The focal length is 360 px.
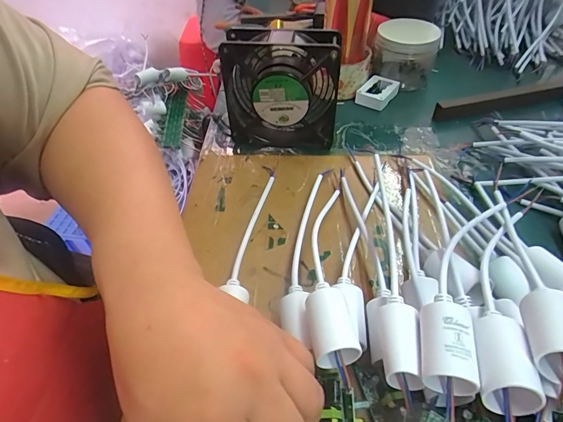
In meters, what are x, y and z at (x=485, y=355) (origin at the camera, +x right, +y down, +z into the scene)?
(0.107, 0.076, 0.188)

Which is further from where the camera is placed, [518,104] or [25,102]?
[518,104]

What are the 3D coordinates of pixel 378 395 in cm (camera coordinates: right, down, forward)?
(6.4, 12.1, 23.6)

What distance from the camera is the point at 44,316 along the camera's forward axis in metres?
0.222

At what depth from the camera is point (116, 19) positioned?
5.529 ft

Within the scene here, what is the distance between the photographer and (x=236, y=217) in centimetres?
35.5

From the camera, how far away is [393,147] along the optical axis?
1.370 ft

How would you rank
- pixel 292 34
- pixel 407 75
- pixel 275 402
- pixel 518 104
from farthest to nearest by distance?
pixel 407 75, pixel 518 104, pixel 292 34, pixel 275 402

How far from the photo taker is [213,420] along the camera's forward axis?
6.20 inches

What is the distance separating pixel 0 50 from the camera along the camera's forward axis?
0.231 metres

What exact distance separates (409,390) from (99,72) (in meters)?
0.335

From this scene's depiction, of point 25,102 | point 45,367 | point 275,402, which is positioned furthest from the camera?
point 25,102

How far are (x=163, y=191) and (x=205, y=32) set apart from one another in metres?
1.114

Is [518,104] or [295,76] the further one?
[518,104]

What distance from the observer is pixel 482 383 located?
0.182m

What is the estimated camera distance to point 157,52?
6.216ft

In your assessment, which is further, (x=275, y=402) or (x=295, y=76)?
(x=295, y=76)

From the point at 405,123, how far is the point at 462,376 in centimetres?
33.4

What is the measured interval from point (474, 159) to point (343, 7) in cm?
24.5

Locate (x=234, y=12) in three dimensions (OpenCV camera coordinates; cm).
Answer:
(-13.9, -59.4, 107.1)

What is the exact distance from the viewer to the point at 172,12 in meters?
1.736

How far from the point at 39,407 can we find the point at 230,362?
11.6cm

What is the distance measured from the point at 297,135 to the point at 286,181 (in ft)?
0.228
